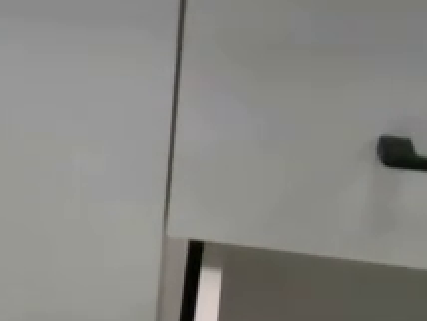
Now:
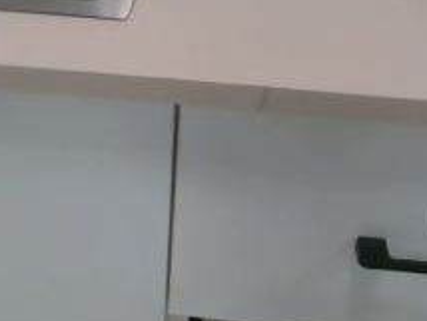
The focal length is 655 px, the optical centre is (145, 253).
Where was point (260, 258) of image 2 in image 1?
[271, 162]
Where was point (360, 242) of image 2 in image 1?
[382, 141]
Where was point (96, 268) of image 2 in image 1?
[89, 175]
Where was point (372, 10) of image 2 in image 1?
out of view
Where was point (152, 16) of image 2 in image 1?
out of view
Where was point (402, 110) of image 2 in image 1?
out of view
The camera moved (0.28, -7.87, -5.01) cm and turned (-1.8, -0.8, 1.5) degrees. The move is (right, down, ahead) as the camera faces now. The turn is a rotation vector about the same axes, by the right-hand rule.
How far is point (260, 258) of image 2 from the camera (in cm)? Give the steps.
Match in image 1: (271, 162)
Lens distortion: small
Without the rotation = (271, 162) rotated by (1.8, 0.8, -1.5) degrees = (278, 137)
Parallax in y = 137 - 258 = -121 px
Pixels from centre = 137 - 253 = -116 px
Depth = (focal length × move down - pixels from centre × move ahead) / parallax = (655 × (-7.87) - (-116) × (-5.01)) / (-121) = (-5154.85 - 581.16) / (-121) = -5736.01 / (-121) = 47.4 cm
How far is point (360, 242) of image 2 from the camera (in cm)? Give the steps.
Match in image 1: (382, 141)
Lens distortion: small
Without the rotation = (382, 141) rotated by (1.8, 0.8, -1.5) degrees = (391, 113)
Parallax in y = 113 - 242 = -129 px
Pixels from centre = 113 - 253 = -140 px
Depth = (focal length × move down - pixels from centre × move ahead) / parallax = (655 × (-7.87) - (-140) × (-5.01)) / (-129) = (-5154.85 - 701.4) / (-129) = -5856.25 / (-129) = 45.4 cm
